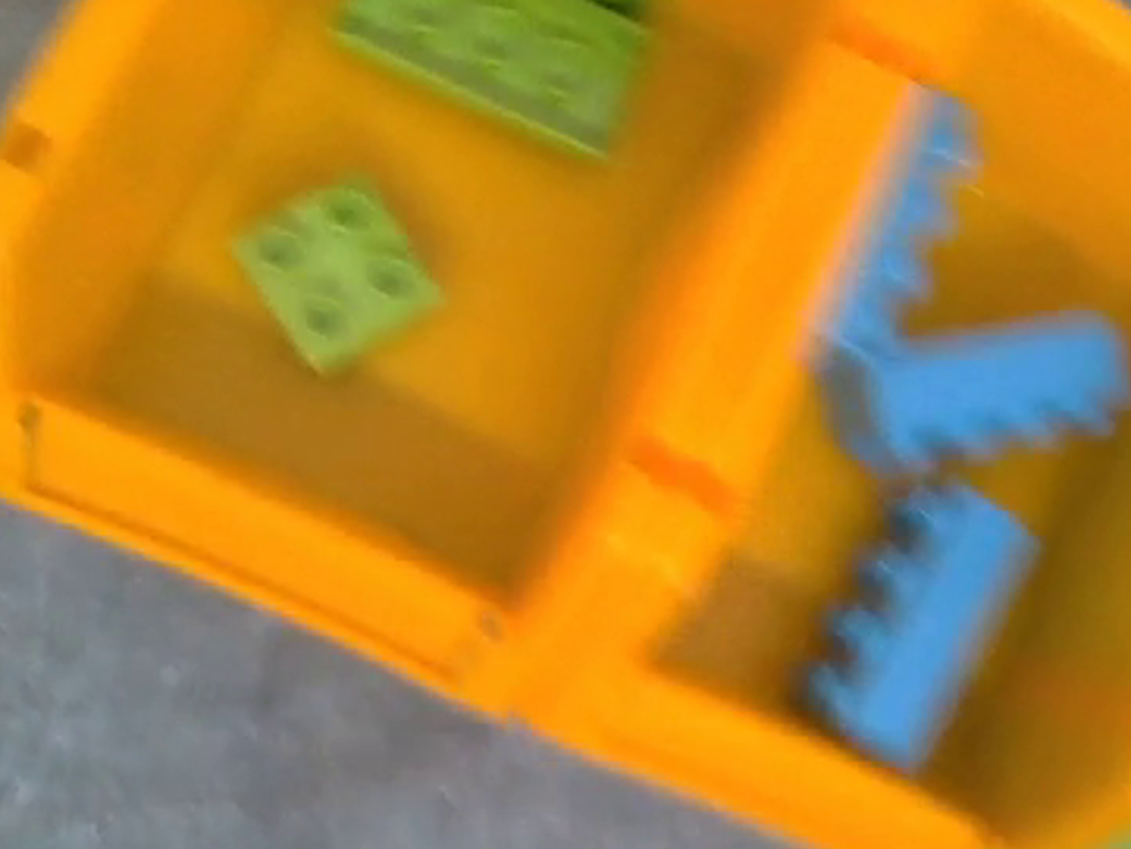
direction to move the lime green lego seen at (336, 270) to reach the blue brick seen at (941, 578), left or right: right
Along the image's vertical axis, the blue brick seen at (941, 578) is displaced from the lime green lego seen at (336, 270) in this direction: down.
